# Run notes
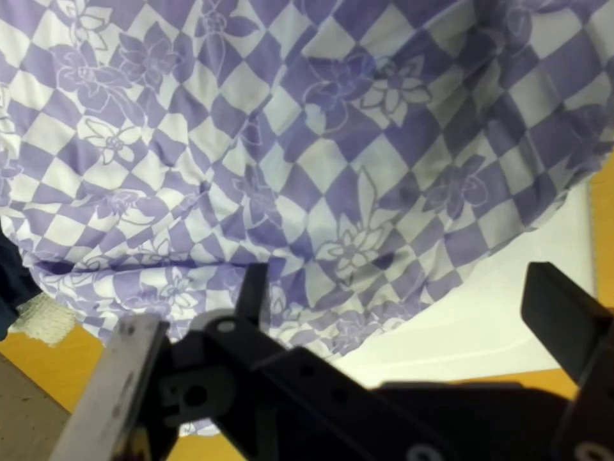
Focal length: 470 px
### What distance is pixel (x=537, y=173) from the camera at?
0.16 m

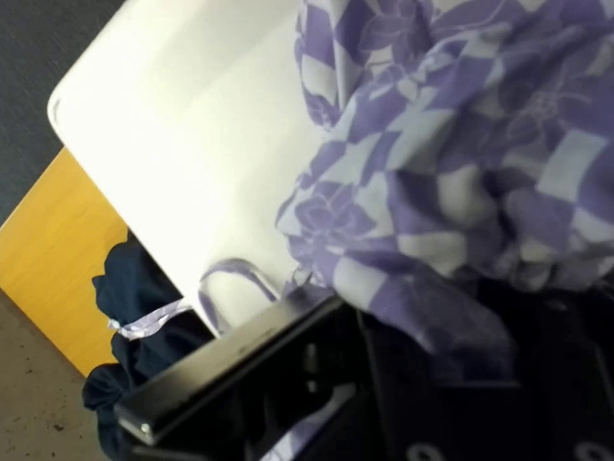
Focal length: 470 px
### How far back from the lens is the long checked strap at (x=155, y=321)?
0.35 m

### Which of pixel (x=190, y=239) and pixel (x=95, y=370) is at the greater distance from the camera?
pixel (x=95, y=370)

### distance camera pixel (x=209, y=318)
0.22 m

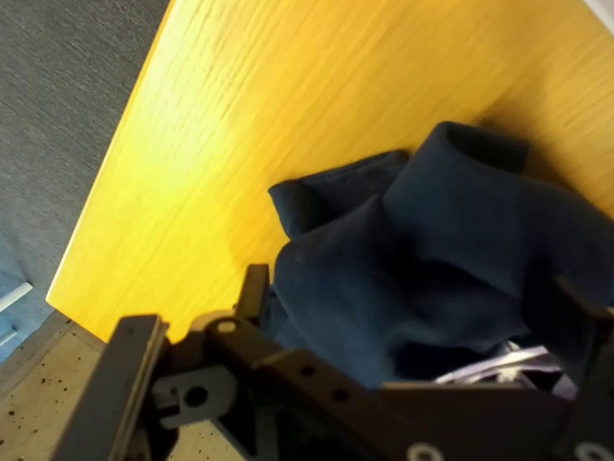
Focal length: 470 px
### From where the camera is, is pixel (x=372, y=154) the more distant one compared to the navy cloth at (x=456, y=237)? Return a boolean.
true

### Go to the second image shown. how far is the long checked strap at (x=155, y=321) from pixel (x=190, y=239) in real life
0.16 m

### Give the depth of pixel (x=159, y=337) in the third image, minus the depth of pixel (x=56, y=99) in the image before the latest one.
-0.10 m

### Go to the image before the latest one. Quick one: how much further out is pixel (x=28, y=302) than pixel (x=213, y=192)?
0.35 m

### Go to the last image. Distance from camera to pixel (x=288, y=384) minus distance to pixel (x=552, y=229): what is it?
-0.06 m

